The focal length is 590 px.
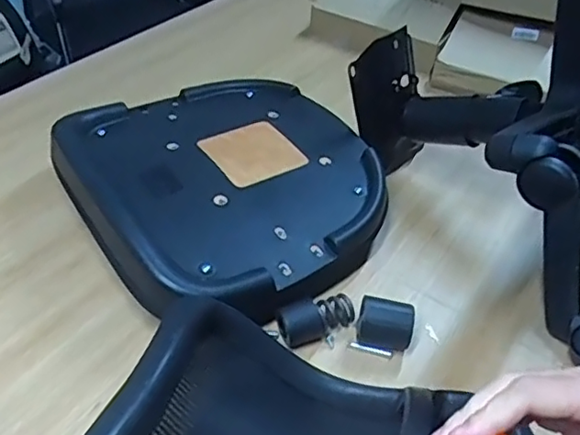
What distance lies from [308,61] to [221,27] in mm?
240

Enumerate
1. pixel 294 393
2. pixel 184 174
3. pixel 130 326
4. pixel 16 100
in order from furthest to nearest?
pixel 16 100
pixel 184 174
pixel 130 326
pixel 294 393

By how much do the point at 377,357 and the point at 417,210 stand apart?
0.930 feet

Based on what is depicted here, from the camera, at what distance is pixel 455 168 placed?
978 millimetres

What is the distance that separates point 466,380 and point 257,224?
32.9 centimetres

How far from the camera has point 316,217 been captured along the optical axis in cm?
81.1

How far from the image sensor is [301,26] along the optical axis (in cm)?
138.9

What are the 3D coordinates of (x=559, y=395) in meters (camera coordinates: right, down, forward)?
(0.133, 0.088, 0.287)

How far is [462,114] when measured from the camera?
2.757ft

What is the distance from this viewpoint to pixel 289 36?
1.400 meters

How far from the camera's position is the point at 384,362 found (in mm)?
720

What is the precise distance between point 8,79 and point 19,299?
68.0 centimetres

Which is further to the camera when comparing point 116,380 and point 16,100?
point 16,100

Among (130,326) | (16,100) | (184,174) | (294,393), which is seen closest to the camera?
(294,393)

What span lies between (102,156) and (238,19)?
73.3 cm

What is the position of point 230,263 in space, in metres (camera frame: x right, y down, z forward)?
(-0.072, 0.057, 0.735)

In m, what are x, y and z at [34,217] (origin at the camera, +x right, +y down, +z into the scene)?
(-0.371, -0.001, 0.889)

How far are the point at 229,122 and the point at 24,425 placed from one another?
52.8cm

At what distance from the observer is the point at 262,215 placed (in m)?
0.804

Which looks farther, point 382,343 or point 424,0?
point 424,0

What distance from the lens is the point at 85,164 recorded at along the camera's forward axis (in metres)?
0.802

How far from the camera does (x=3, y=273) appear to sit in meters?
0.813

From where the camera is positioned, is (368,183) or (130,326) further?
(368,183)
